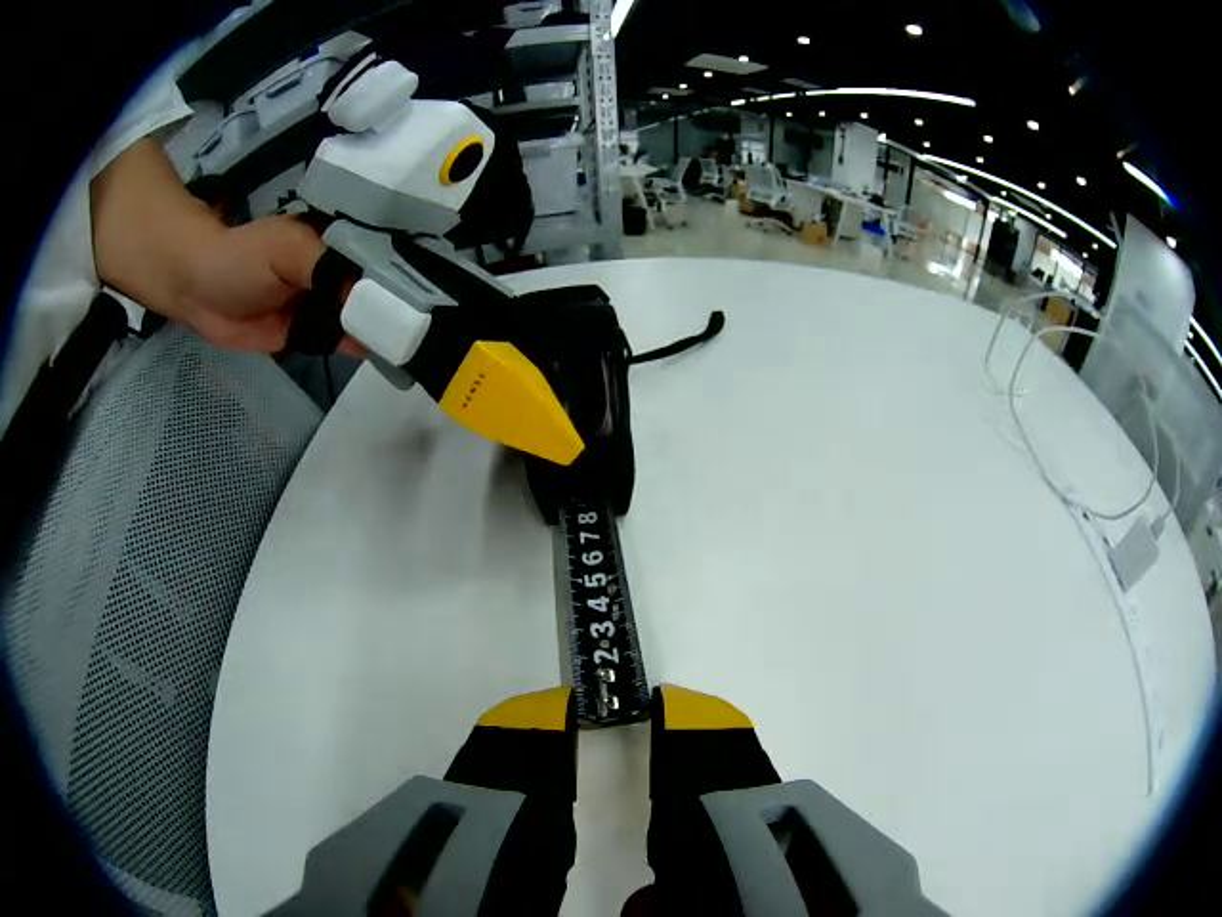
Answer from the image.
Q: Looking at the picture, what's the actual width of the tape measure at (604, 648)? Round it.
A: 2 centimeters.
